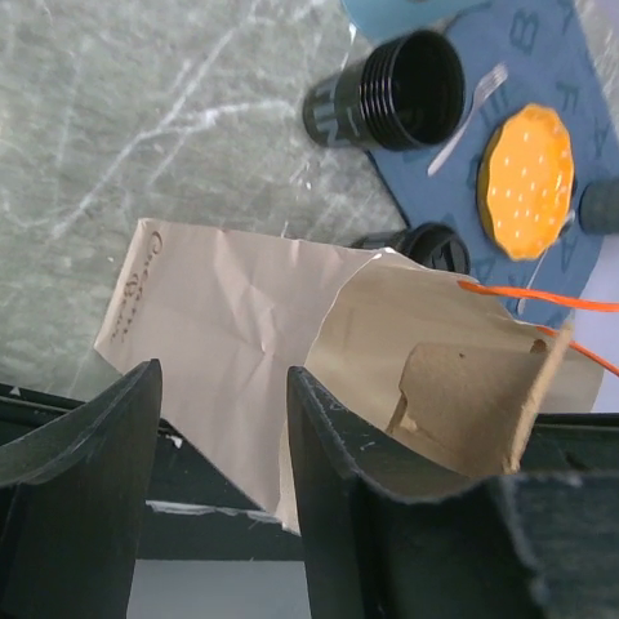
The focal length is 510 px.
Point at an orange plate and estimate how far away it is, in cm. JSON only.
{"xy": [526, 170], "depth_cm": 66.7}
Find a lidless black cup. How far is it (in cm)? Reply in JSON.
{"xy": [372, 96], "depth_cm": 38.8}
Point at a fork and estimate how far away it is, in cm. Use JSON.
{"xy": [493, 80], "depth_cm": 60.6}
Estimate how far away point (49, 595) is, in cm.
7.2
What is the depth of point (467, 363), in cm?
17.3
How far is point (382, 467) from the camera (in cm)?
7.5
